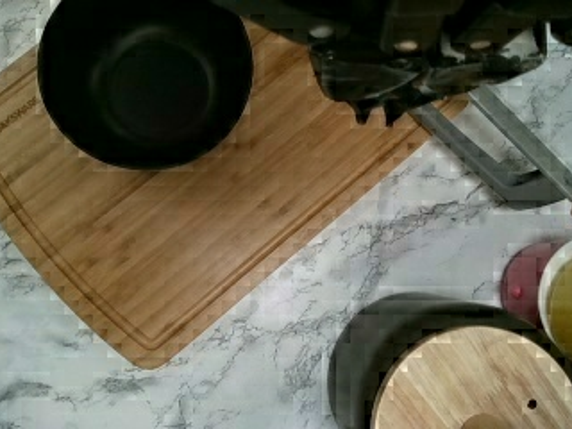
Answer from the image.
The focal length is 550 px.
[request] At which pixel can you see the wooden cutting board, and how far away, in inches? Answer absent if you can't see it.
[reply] (188, 222), 19 inches
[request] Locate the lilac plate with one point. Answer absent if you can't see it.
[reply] absent
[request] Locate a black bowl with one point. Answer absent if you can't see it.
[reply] (145, 81)
